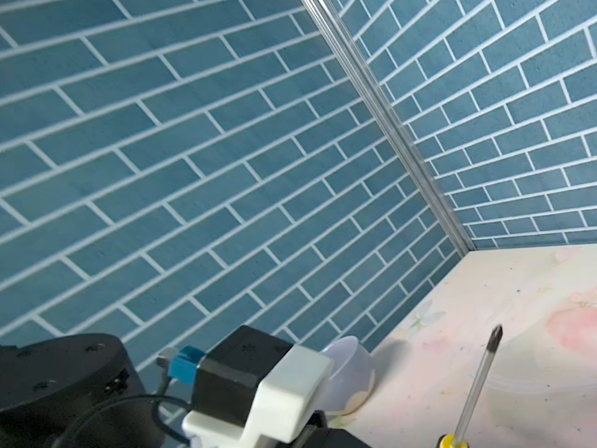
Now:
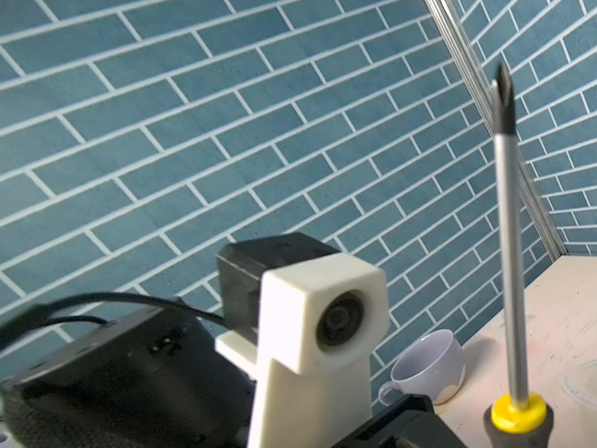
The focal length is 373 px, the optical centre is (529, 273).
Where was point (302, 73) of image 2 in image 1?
[149, 69]
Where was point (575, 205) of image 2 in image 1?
[477, 200]
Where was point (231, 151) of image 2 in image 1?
[56, 159]
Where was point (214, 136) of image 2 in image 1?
[27, 142]
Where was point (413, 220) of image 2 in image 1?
[304, 226]
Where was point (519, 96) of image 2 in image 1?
[409, 94]
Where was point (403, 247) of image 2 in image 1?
[295, 256]
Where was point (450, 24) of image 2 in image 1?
[328, 18]
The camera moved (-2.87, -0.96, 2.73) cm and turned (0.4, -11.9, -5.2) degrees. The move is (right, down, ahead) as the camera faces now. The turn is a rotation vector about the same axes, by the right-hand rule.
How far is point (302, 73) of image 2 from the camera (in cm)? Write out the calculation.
Match in image 1: (149, 69)
Lens distortion: small, but non-square pixels can throw off triangulation
Estimated depth ≈ 64.4 cm
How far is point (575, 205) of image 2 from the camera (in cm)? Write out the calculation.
Match in image 1: (477, 200)
Lens distortion: small
With the camera's turn undone = (477, 200) rotated by (-0.4, 11.9, 5.2) degrees = (561, 202)
Disparity in x = 561 − 575 = -14 px
Pixels from centre = 561 − 529 = 32 px
Depth = (focal length × move right − pixels from centre × move ahead) ÷ disparity = (373 × (-2.87) − 32 × 2.73) ÷ (-14) = (-1070.51 − 87.36) ÷ (-14) = -1157.87 ÷ (-14) = 82.7 cm
